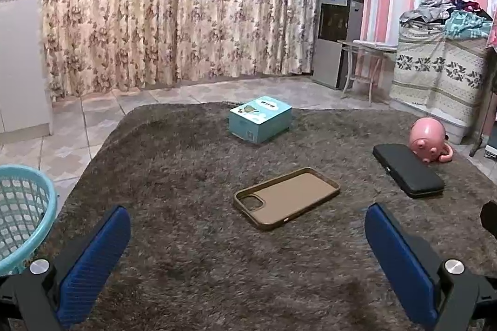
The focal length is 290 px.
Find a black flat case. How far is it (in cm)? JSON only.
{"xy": [408, 169], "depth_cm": 43.1}
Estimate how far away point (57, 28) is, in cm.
179.9
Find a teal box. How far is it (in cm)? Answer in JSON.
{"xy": [260, 119], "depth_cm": 50.8}
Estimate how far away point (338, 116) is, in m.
0.64
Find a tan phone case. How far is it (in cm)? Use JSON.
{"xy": [285, 198], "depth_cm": 37.9}
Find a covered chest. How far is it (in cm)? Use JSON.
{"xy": [441, 72], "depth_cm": 179.2}
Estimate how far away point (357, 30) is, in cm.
280.7
